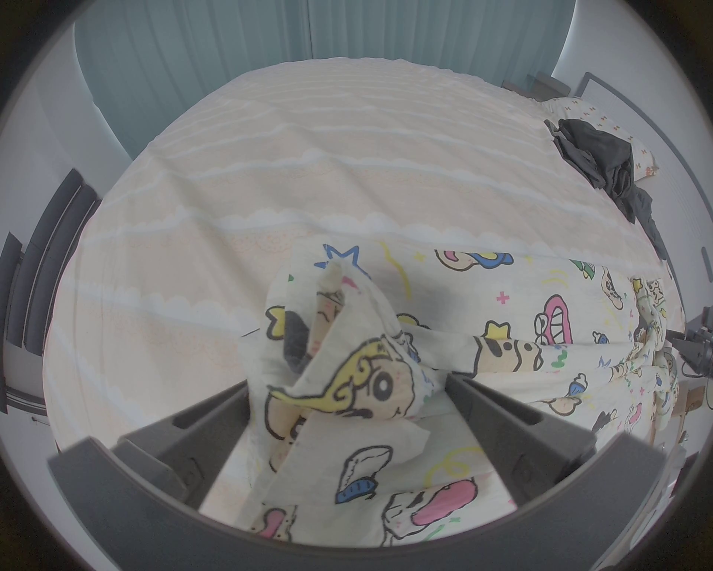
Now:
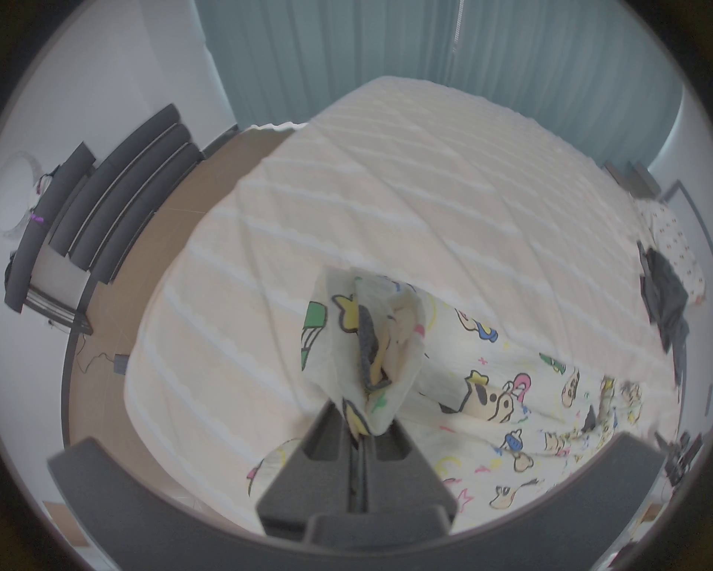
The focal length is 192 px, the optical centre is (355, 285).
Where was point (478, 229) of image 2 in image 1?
[231, 148]
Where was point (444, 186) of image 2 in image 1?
[217, 133]
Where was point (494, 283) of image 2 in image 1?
[224, 184]
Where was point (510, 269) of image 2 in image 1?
[256, 161]
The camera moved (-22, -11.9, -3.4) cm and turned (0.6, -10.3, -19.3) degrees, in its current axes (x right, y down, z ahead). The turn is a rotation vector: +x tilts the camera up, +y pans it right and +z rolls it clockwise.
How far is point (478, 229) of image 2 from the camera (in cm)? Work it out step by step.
Same point in image 1: (231, 148)
Lens distortion: too large to triangulate
Estimated depth ≈ 22.8 cm
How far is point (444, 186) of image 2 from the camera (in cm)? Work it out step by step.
Same point in image 1: (217, 133)
Lens distortion: too large to triangulate
Estimated depth ≈ 26.3 cm
